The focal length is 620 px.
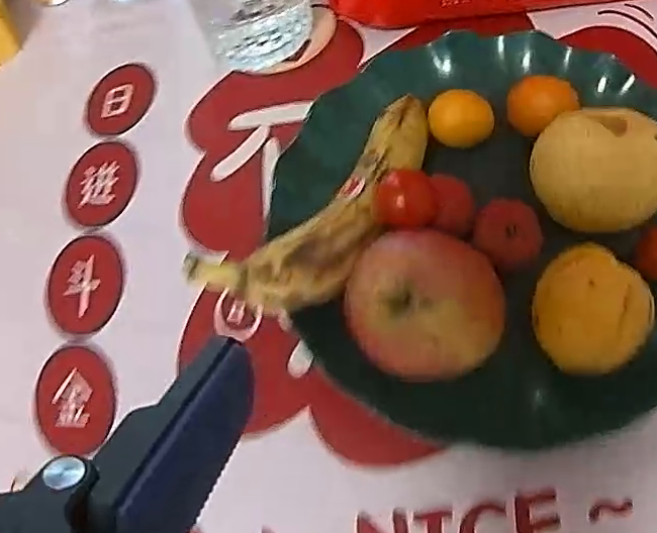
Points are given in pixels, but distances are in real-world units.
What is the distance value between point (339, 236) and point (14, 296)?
0.701 ft

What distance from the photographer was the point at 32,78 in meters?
0.429

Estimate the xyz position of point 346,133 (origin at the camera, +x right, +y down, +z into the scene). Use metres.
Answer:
(0.009, -0.072, 0.335)

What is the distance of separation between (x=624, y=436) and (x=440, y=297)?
0.115 metres

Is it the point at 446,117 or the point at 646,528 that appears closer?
the point at 646,528

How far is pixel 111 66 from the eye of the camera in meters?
0.418

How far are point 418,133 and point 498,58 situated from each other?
0.078 m

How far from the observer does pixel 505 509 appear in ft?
0.840

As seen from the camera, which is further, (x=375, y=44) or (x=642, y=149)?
(x=375, y=44)

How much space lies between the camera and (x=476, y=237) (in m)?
0.279

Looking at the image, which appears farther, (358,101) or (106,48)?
(106,48)

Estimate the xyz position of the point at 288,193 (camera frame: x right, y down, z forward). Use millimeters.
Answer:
(-21, -37, 318)

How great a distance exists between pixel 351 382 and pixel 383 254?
0.058m

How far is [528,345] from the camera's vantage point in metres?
0.279

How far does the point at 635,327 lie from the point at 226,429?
0.609 feet

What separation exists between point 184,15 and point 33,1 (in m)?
0.173

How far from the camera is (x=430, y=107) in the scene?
322 mm

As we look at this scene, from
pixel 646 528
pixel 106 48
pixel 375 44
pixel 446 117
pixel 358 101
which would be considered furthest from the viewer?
pixel 106 48

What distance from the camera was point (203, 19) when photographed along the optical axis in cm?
36.3

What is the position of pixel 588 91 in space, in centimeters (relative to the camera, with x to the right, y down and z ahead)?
(14.7, -9.9, 32.2)

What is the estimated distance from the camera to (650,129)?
256 millimetres

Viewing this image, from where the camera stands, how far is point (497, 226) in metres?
0.276

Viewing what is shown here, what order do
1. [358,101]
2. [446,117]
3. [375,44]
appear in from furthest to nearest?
[375,44]
[358,101]
[446,117]
